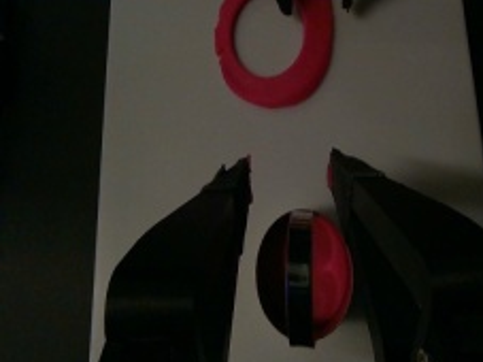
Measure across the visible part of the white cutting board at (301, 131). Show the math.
True size ≈ 25.7 cm
Edges: (105, 122), (479, 141)
Apparent size = √((479 - 105)² + (141 - 122)²) = 374 px
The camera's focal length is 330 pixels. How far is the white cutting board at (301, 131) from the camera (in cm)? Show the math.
Distance = focal length · true size / apparent size = 330 · 25.7 / 374 = 22.7 cm
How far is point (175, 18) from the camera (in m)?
0.252
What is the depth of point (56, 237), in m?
0.235
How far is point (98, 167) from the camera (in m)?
0.240
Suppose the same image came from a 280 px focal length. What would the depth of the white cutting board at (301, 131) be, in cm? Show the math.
Distance = focal length · true size / apparent size = 280 · 25.7 / 374 = 19.2 cm
